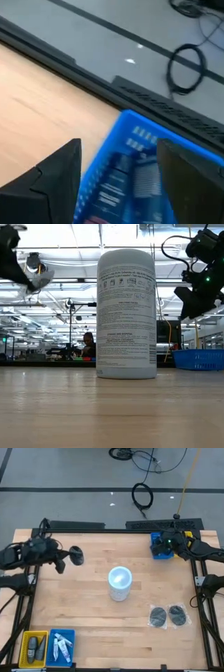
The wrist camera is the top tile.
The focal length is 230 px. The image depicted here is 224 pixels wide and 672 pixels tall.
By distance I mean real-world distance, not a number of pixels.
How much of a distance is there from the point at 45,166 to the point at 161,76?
147.5 cm

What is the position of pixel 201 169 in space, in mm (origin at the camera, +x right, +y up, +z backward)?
(28, -18, -73)

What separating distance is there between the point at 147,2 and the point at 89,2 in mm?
501

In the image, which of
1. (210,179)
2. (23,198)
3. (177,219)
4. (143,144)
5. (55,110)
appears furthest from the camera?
(55,110)

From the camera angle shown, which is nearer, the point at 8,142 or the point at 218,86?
the point at 8,142

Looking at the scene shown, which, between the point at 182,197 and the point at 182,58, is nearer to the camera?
the point at 182,197

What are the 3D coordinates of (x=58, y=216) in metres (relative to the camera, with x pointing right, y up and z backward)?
(-0.016, -0.031, -0.066)

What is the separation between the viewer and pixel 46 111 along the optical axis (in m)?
0.287

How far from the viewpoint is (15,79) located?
30.5 cm

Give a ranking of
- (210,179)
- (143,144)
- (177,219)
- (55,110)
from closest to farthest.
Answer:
(210,179)
(177,219)
(143,144)
(55,110)

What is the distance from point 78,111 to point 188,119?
0.446 m

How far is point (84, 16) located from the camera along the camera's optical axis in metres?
1.687

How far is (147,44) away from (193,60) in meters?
0.339

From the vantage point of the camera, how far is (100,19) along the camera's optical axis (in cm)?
169.5

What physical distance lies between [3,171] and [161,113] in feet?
0.666

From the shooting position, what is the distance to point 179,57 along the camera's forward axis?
1574 mm

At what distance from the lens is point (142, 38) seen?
1.654 metres

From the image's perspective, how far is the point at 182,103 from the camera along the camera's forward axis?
1397mm

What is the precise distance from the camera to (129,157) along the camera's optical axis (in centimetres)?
24.6

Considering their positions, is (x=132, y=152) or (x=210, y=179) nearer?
(x=210, y=179)

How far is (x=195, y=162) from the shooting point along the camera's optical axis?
7.8 cm

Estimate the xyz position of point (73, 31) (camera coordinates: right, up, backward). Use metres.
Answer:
(-0.278, 0.581, -1.585)

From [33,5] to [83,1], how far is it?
1.312 ft
